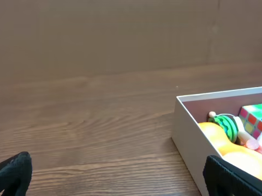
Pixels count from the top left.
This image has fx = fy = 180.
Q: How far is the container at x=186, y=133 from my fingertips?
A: It's 8.2 inches.
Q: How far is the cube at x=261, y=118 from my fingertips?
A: It's 12.0 inches.
